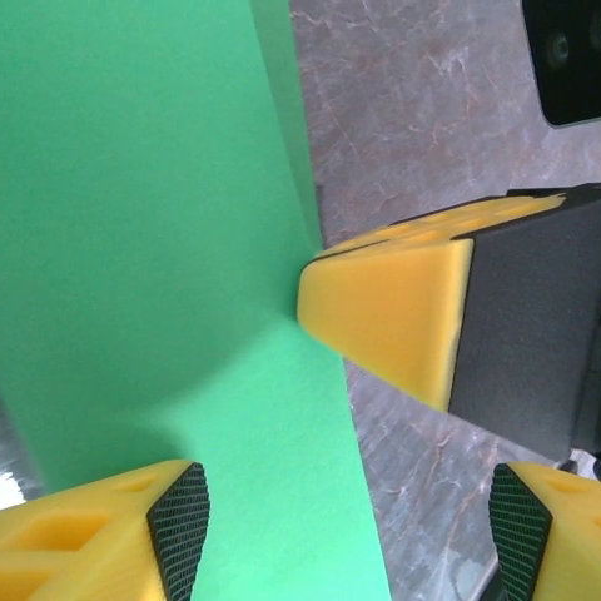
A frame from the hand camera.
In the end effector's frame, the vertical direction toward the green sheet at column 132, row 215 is up.
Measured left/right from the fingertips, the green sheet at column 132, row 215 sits 52 mm to the left.
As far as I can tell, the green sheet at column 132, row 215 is 117 mm from the camera.
